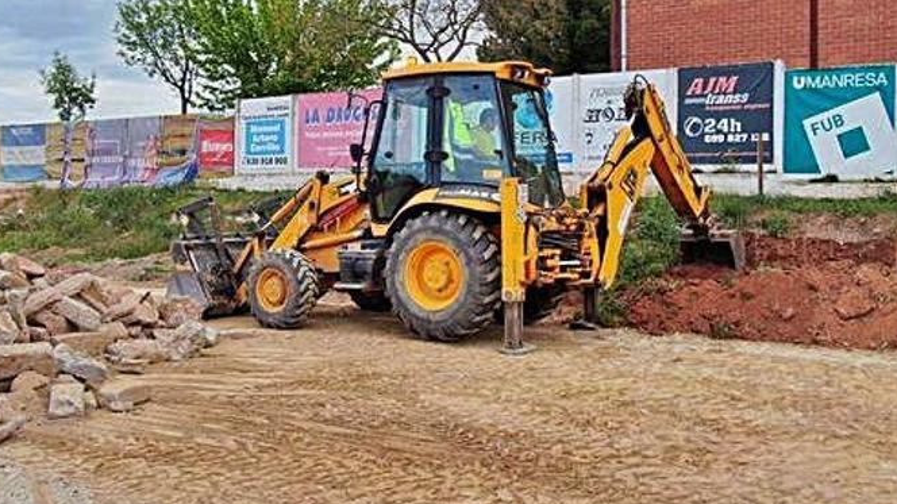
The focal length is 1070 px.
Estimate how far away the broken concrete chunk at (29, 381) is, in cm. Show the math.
Opposite edges: (10, 383), (48, 379)
Real size ~ 28.8 cm
Size in the image = sqrt((48 - 10)**2 + (383 - 379)**2) = 38 px
Depth = focal length * real size / size in the image = 1070 * 28.8 / 38 = 810.9 cm
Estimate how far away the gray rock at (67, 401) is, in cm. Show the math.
Opposite edges: (48, 400), (86, 400)
Real size ~ 27.8 cm
Size in the image = 86 - 48 = 38 px
Depth = focal length * real size / size in the image = 1070 * 27.8 / 38 = 782.8 cm
